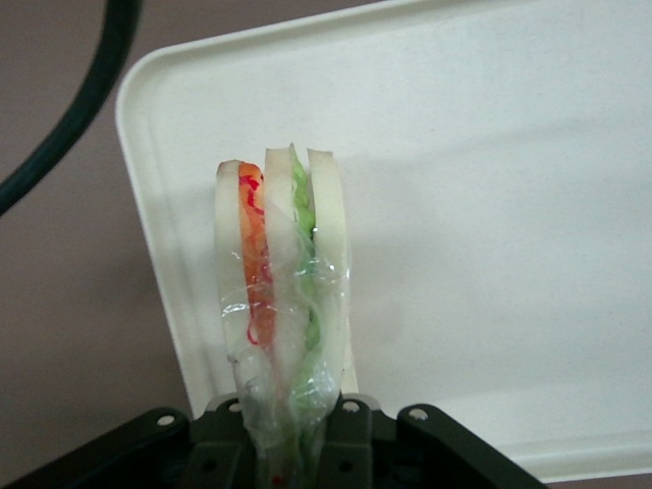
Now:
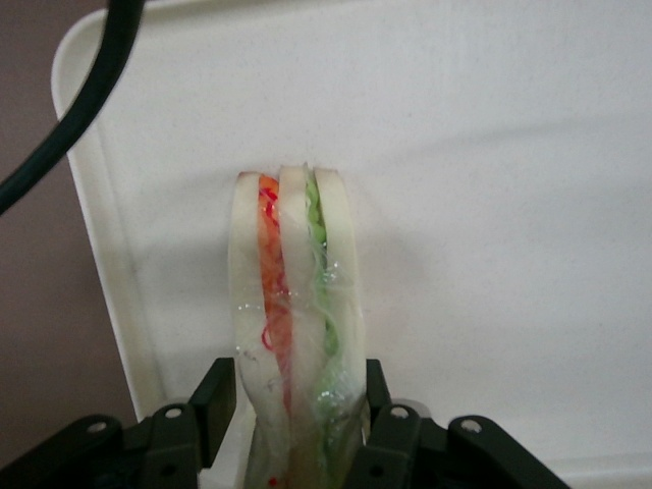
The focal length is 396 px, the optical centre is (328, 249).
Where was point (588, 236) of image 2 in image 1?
[596, 233]
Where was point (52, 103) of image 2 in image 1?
[113, 130]
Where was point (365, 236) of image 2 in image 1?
[394, 239]
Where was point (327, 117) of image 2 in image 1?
[359, 134]
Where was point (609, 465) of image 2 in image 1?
[623, 441]
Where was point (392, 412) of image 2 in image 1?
on the gripper
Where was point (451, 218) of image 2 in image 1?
[472, 221]
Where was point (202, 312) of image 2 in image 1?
hidden
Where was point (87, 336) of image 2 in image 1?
[144, 337]
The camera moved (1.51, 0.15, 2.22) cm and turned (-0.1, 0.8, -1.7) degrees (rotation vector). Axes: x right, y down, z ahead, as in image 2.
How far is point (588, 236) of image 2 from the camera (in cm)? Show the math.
Match in image 1: (596, 233)
Lens distortion: small
With the camera's turn undone = (596, 233) rotated by (0.1, -0.8, 1.7) degrees = (588, 240)
Parallax in y = 240 - 236 = 4 px, too small to triangulate
Depth ≈ 18.8 cm
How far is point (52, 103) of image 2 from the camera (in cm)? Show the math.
Match in image 1: (113, 130)
Lens distortion: small
With the camera's turn undone = (113, 130) rotated by (0.1, -0.8, 1.7) degrees = (109, 122)
Parallax in x = 109 - 52 = 57 px
Pixels from centre = 109 - 328 = -219 px
Depth = (focal length · move right - pixels from centre · move ahead) / parallax = (396 · 1.51 - (-219) · 2.22) / 57 = (597.96 - (-486.18)) / 57 = 1084.14 / 57 = 19.0 cm
